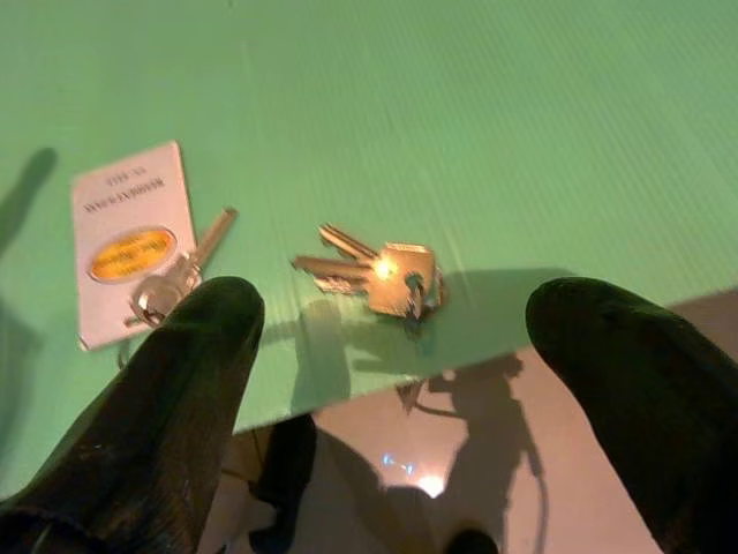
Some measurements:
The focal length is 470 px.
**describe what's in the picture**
A gripper with two dark fingers is over the edge of a green surface holding a bunch of keys and a pale card with a yellow oval on it and another key by it, with a shiny floor below.

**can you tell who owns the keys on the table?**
No, the photo doesn't show who they belong to.

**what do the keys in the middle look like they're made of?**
They look like metal, probably brass or something similar.

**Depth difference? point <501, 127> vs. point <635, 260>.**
About 1.0 inches

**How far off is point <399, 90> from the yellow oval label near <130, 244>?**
About 5.2 inches

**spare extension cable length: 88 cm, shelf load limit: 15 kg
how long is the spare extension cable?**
88 cm

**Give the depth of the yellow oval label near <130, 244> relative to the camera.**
About 7.6 inches

